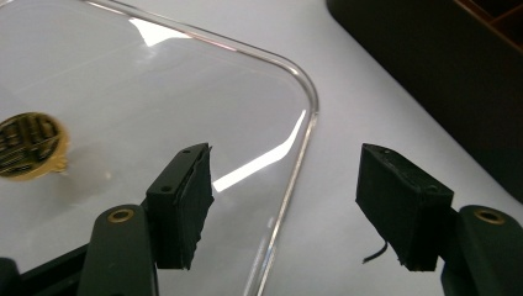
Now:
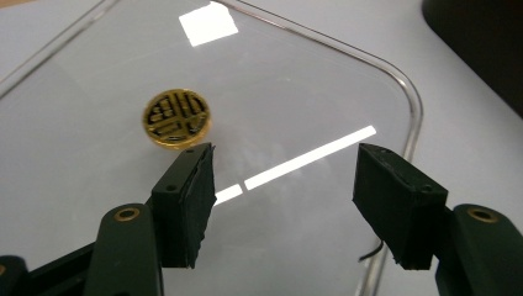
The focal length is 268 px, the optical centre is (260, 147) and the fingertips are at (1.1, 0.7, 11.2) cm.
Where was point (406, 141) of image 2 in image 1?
[302, 138]
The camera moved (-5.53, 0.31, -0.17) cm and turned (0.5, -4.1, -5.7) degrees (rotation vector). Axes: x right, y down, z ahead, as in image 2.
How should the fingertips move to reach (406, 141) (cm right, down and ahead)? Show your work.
In image 1: (302, 138)
Lens distortion: small
Without the rotation = (302, 138) rotated by (-0.5, 4.1, 5.7) degrees = (322, 145)
Parallax in x = 322 - 406 = -84 px
Pixels from centre = 322 - 260 = 62 px
Depth = (focal length * move right - pixels from centre * move ahead) / parallax = (268 * (-5.53) - 62 * (-0.17)) / (-84) = (-1482.04 - (-10.54)) / (-84) = -1471.5 / (-84) = 17.5 cm
Right of the camera = (x - centre x) * depth / focal length = (406 - 260) * 17.5 / 268 = 9.5 cm
Down from the camera = (y - centre y) * depth / focal length = (141 - 147) * 17.5 / 268 = -0.4 cm
From the fingertips = (right, down, depth) - fingertips = (9.5, -0.4, 17.5) - (1.1, 0.7, 11.2) = (8.4, -1.1, 6.3) cm
Would the fingertips close on that exact spot? no
